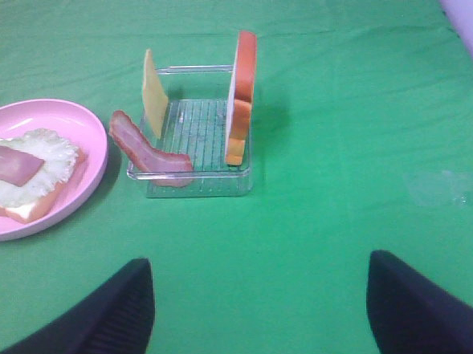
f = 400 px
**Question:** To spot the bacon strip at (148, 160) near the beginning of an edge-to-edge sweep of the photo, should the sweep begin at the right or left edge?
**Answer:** left

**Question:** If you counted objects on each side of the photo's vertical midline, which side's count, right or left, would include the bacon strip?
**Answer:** left

